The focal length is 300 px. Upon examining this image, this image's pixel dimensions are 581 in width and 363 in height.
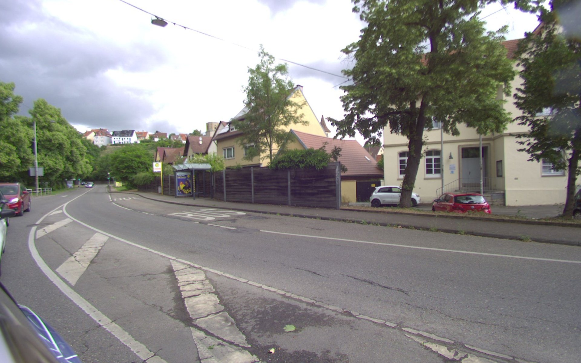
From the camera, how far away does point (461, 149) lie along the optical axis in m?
22.6

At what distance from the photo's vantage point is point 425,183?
2367 cm

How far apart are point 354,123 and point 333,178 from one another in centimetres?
352

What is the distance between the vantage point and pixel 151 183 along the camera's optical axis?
4034cm

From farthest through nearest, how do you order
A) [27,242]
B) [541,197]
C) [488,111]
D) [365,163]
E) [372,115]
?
1. [365,163]
2. [541,197]
3. [372,115]
4. [488,111]
5. [27,242]

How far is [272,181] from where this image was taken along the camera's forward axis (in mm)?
16351

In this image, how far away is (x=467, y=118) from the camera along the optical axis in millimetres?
13133

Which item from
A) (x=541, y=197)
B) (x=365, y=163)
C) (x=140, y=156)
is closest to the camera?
(x=541, y=197)

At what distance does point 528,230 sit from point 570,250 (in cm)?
141

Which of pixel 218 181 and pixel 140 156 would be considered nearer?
pixel 218 181

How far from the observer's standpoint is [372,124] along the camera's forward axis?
15225 mm

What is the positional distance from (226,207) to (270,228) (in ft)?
21.6

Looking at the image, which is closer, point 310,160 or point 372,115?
point 310,160

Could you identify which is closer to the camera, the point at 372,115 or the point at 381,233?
the point at 381,233

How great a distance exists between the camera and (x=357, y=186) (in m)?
26.1

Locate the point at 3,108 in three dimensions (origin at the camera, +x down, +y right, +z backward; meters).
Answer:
(-8.05, -32.33, -34.52)

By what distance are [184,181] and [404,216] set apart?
20421 millimetres

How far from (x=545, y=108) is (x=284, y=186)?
417 inches

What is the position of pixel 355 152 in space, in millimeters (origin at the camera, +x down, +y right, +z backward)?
(-3283, 8368, -36332)

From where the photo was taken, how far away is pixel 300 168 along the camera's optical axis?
14.8 metres

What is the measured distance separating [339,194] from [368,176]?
19457 millimetres

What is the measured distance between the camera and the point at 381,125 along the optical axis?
1614cm

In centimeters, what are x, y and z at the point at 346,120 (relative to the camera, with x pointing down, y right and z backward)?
(-291, 305, -1512)
